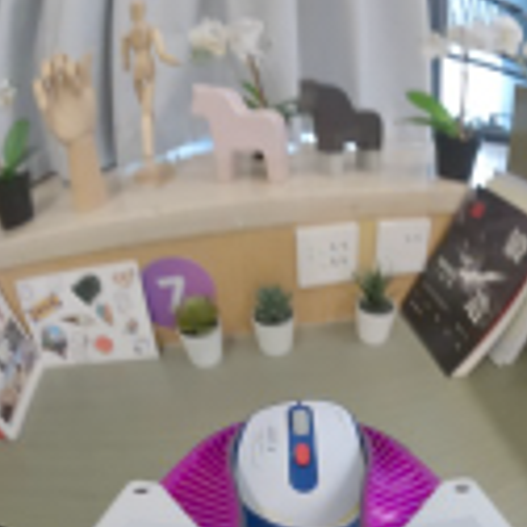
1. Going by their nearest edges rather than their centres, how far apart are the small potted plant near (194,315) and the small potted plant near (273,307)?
4.8cm
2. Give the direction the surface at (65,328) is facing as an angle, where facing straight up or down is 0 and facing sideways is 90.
80°
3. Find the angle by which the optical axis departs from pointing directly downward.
62°
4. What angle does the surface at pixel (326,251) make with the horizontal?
85°
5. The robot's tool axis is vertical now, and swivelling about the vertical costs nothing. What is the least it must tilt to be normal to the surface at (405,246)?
86°
